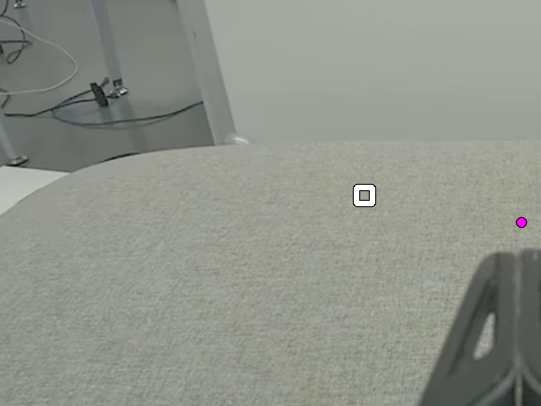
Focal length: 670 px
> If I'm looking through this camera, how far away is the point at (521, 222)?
343 millimetres
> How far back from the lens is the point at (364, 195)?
408 millimetres
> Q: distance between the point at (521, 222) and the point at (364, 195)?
103 millimetres
